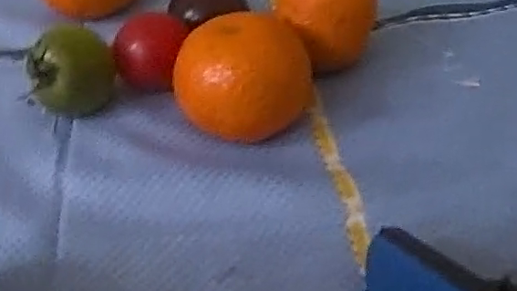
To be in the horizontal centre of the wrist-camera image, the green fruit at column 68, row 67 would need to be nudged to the right.
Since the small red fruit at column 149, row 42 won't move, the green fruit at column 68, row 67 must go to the right in the image to meet it.
